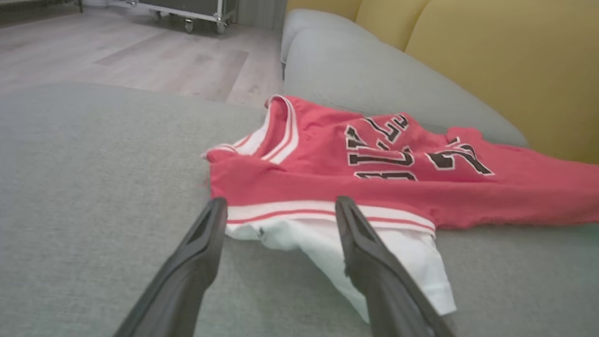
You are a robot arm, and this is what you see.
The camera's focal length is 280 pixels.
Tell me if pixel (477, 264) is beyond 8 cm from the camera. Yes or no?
yes
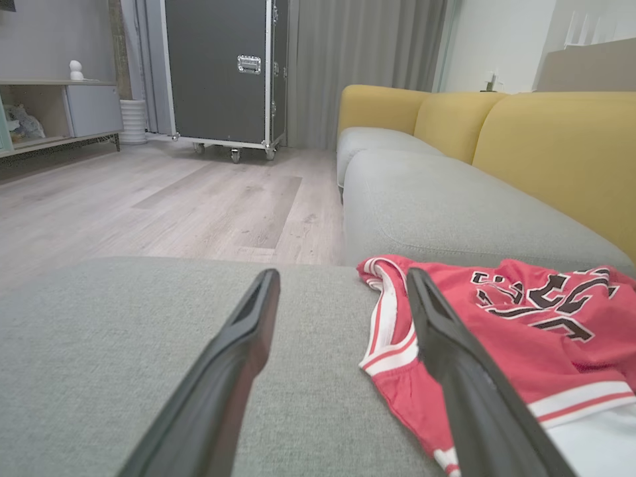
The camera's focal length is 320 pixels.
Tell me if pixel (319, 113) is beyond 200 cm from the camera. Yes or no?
yes
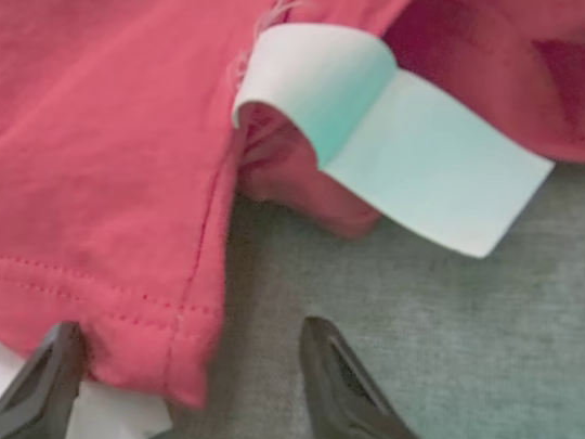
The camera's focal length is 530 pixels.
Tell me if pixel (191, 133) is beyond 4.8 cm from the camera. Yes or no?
yes
